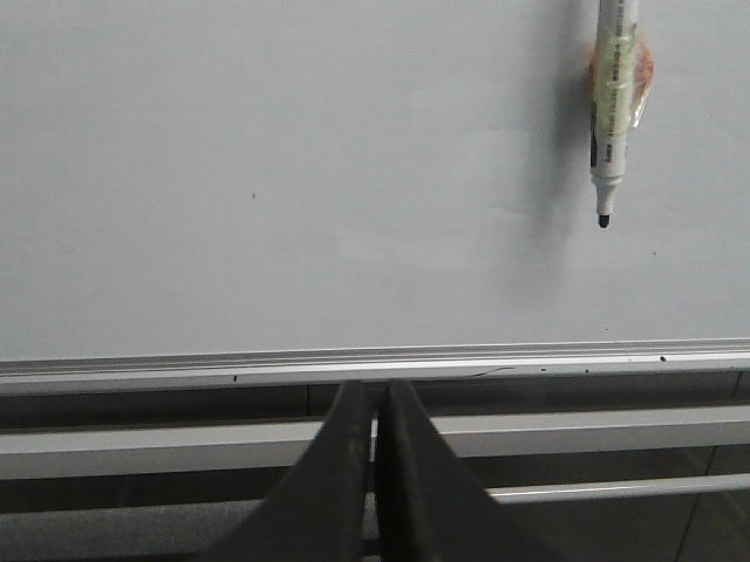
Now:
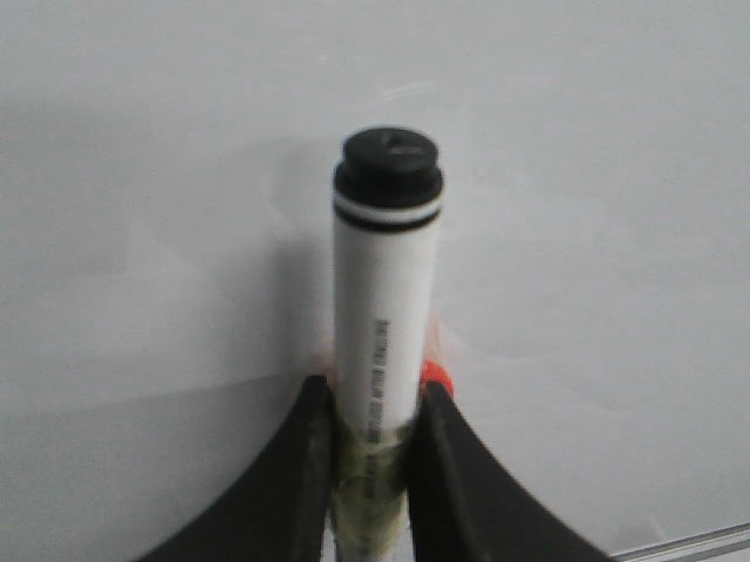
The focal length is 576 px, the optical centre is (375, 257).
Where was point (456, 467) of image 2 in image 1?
on the gripper
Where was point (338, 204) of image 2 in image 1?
out of view
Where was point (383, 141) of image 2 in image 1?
out of view
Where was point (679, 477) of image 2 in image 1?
out of view
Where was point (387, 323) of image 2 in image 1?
out of view
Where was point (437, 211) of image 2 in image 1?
out of view
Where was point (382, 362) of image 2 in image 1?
out of view
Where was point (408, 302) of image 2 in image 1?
out of view
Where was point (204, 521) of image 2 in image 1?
on the gripper
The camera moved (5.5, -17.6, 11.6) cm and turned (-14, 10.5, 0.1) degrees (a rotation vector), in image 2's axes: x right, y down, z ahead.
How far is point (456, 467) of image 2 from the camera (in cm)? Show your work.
In image 1: it moves with the camera, so can't triangulate
Estimated depth ≈ 8.1 cm
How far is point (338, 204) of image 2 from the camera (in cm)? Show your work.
In image 1: out of view, so can't triangulate
Estimated depth ≈ 7.8 cm
